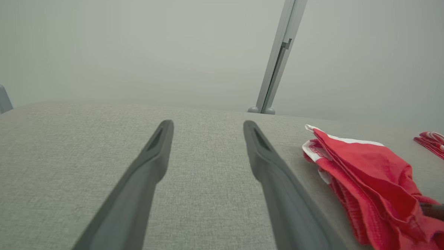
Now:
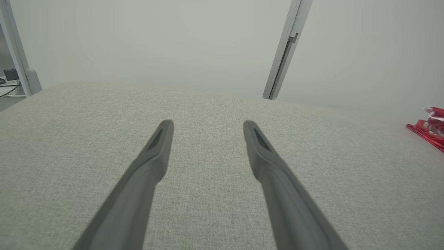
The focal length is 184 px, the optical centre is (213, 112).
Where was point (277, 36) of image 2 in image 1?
[269, 42]
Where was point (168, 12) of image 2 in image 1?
[149, 18]
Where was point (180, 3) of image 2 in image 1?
[162, 8]
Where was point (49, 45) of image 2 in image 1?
[16, 57]
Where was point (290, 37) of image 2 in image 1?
[283, 42]
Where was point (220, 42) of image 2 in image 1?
[208, 50]
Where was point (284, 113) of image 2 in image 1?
[284, 134]
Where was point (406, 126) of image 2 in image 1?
[414, 139]
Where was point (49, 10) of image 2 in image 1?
[14, 19]
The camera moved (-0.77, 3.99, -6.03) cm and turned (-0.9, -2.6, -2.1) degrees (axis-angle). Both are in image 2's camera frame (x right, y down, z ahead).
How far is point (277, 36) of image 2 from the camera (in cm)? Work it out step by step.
Match in image 1: (269, 42)
Lens distortion: small
Corrected for the turn = (269, 42) rotated by (0.9, 2.6, 2.1) degrees = (281, 40)
Parallax in x = 281 - 277 = 4 px, too small to triangulate
Estimated depth ~ 65.2 cm
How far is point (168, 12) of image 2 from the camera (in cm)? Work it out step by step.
Match in image 1: (149, 18)
Lens distortion: small
Corrected for the turn = (149, 18) rotated by (0.9, 2.6, 2.1) degrees = (161, 14)
Parallax in x = 161 - 168 = -7 px, too small to triangulate
Estimated depth ~ 62.2 cm
